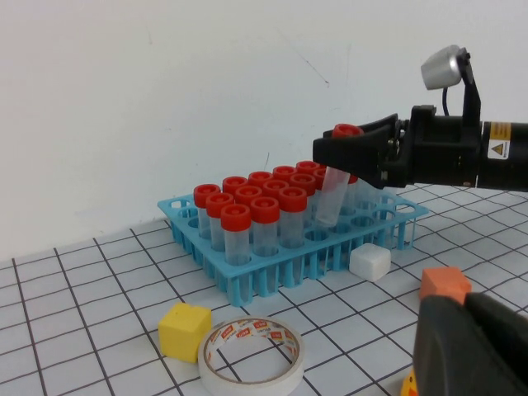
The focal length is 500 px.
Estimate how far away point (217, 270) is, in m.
0.549
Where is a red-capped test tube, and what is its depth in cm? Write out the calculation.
Location: (215, 202)
Edges: (220, 192), (220, 251)
Apparent size = 251 - 192 = 59 px
True size ~ 6.3 cm
Distance from the camera = focal length * true size / apparent size = 500 * 6.3 / 59 = 53.4 cm
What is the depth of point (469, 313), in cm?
10.2
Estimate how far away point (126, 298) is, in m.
0.552
